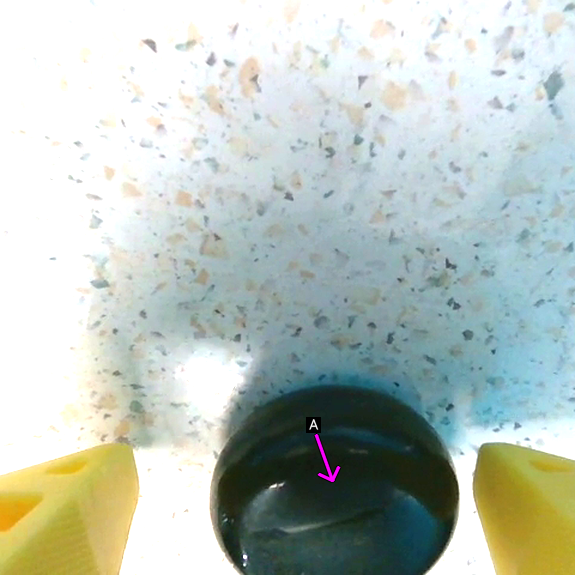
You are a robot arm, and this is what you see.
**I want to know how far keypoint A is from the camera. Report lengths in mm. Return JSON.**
{"value_mm": 82}

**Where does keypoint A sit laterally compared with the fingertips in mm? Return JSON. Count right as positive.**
{"right_mm": 5}

